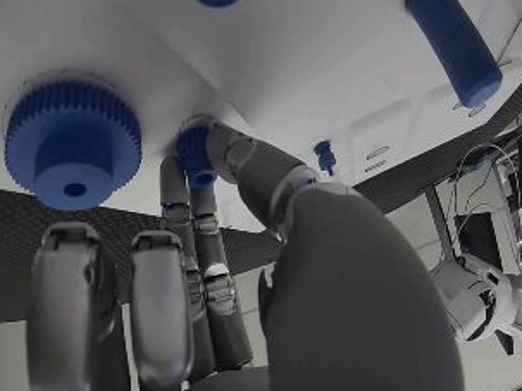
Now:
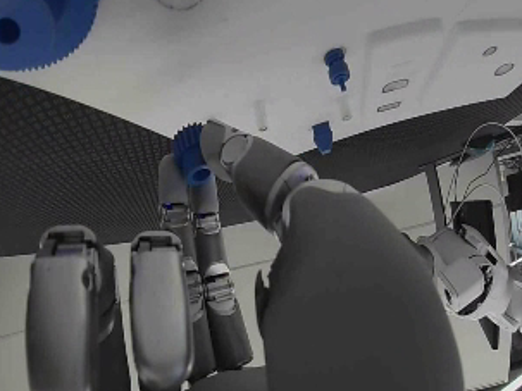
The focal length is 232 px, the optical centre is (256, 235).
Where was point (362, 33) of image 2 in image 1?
[343, 127]
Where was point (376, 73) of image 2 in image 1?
[359, 151]
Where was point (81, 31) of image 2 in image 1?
[128, 176]
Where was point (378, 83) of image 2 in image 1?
[362, 156]
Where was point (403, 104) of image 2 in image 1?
[388, 160]
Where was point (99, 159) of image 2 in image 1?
[127, 243]
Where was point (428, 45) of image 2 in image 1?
[401, 119]
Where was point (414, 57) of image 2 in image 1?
[390, 131]
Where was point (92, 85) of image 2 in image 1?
[127, 200]
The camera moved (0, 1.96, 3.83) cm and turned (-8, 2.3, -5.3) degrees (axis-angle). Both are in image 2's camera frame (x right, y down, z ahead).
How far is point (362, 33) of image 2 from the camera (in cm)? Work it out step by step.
Match in image 1: (343, 127)
Lens distortion: too large to triangulate
Estimated depth ≈ 11.4 cm
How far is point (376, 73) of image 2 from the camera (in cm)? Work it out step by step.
Match in image 1: (359, 151)
Lens distortion: too large to triangulate
Estimated depth ≈ 14.4 cm
